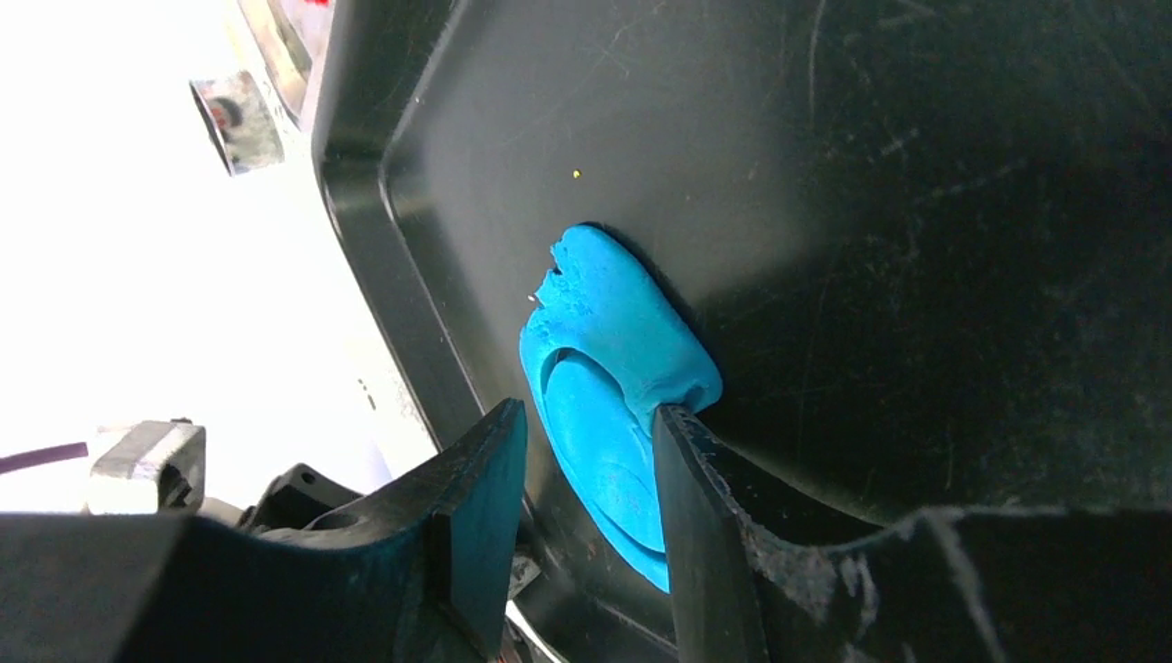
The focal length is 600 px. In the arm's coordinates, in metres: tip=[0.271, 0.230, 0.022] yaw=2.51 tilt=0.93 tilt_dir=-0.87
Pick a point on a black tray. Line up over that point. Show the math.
Black tray: at (872, 169)
Going straight down, the gripper lands at: (615, 396)
Gap right in the picture ~ 0.045 m
Gap up in the picture ~ 0.074 m
Picture right, in the arm's axes = (cos(yaw), sin(yaw)) = (cos(2.51), sin(2.51)) = (-0.807, 0.590)
Picture up, in the arm's axes = (-sin(yaw), cos(yaw)) = (-0.590, -0.807)
Move = gap right * picture right + gap up * picture up = 0.045 * (-0.807, 0.590) + 0.074 * (-0.590, -0.807) = (-0.080, -0.033) m
New position = tip + move = (0.271, 0.230) + (-0.080, -0.033) = (0.191, 0.197) m
Length of the move = sqrt((-0.080)**2 + (-0.033)**2) = 0.087 m
Already lined up (within 0.02 m)? 0.087 >= 0.02, so no
